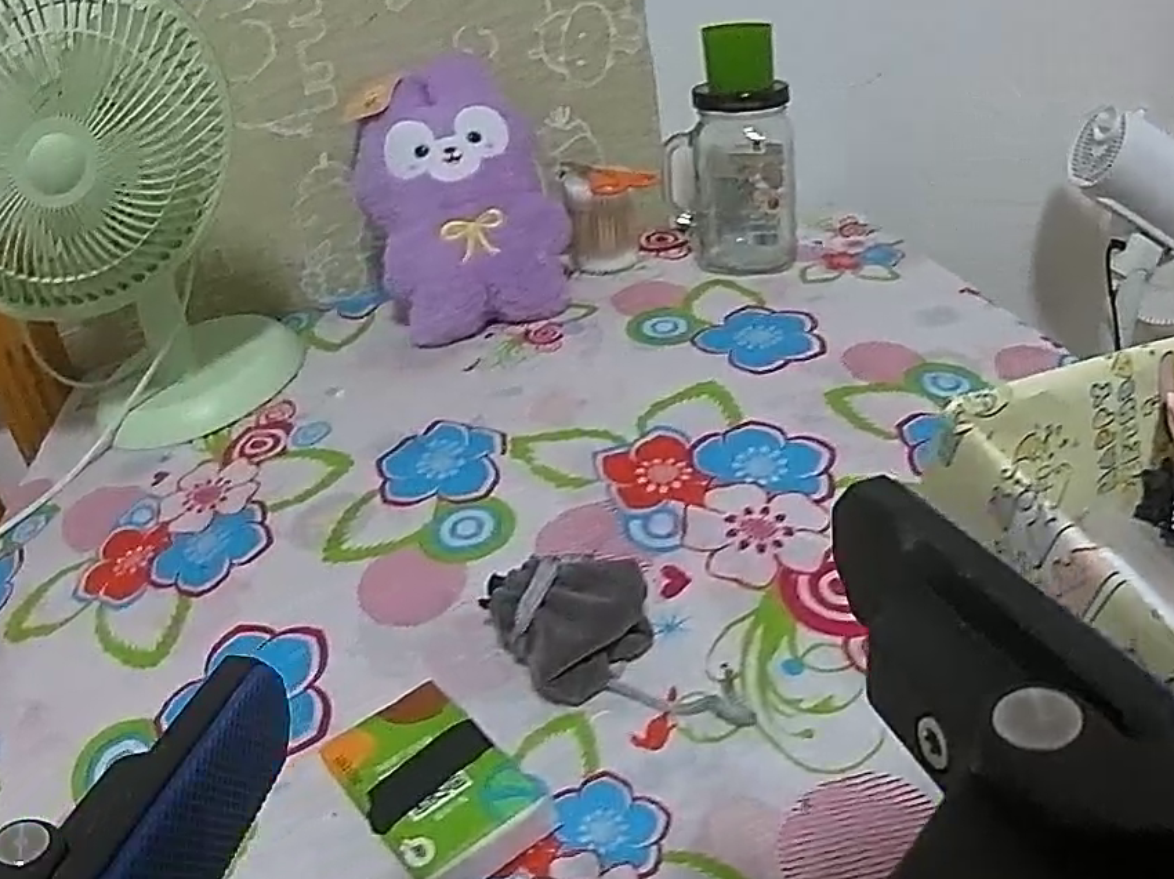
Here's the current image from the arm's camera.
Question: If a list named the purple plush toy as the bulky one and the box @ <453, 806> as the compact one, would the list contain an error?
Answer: no

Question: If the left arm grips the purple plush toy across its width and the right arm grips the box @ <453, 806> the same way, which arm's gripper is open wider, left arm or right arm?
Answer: left arm

